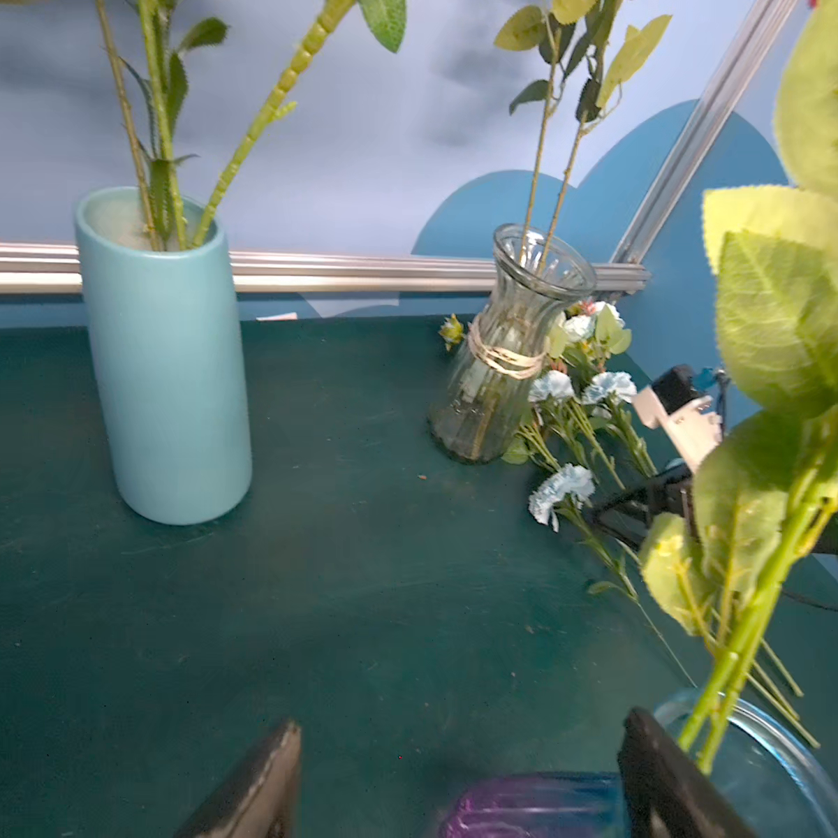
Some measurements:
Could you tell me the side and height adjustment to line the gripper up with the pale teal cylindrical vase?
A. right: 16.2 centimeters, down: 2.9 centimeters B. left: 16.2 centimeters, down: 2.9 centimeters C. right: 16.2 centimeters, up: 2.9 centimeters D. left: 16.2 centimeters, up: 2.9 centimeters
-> D
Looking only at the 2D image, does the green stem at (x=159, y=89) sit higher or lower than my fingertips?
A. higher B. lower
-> A
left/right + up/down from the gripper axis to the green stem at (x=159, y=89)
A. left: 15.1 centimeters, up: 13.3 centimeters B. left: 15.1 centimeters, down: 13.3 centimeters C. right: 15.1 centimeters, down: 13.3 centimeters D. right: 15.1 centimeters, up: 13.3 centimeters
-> A
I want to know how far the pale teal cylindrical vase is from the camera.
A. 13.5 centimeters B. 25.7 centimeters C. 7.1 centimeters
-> B
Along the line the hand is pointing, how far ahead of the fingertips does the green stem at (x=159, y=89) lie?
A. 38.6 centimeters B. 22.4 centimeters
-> B
